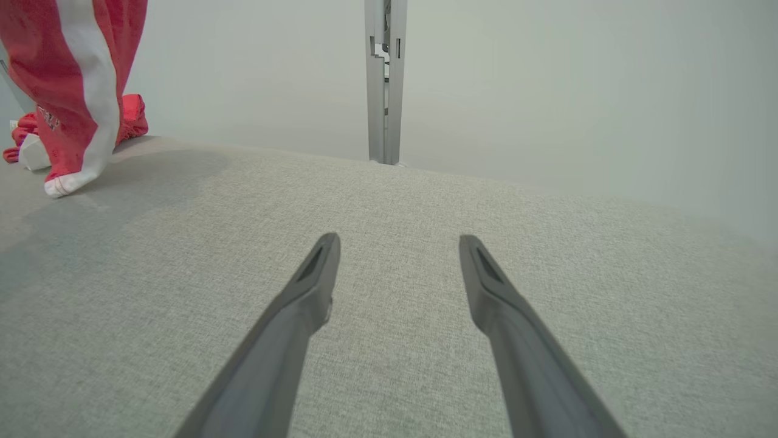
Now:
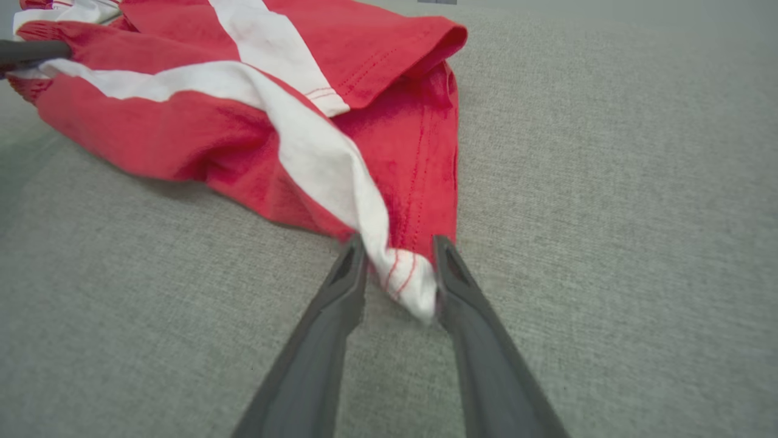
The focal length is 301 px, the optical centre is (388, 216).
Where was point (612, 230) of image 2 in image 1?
[475, 378]
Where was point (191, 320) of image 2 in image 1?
out of view
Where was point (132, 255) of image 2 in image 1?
[109, 408]
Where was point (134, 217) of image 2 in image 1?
[113, 372]
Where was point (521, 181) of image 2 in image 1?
[417, 338]
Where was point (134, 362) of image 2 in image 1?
out of view
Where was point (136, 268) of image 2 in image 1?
[112, 420]
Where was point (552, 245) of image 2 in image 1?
[433, 392]
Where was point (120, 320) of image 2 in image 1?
out of view
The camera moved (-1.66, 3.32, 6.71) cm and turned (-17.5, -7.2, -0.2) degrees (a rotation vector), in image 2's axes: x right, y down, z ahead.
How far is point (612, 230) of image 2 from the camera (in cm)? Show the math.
Same point in image 1: (475, 378)
Lens distortion: small
Without the rotation = (475, 378) rotated by (17.5, 7.2, 0.2) degrees = (506, 278)
Disparity in x = 506 − 612 = -106 px
Pixels from centre = 506 − 388 = 118 px
Depth = (focal length × move right − pixels from centre × move ahead) ÷ disparity = (301 × (-1.66) − 118 × 6.71) ÷ (-106) = (-499.66 − 791.78) ÷ (-106) = -1291.44 ÷ (-106) = 12.2 cm
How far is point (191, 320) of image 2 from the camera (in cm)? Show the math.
Same point in image 1: out of view, so can't triangulate
Depth ≈ 11.3 cm
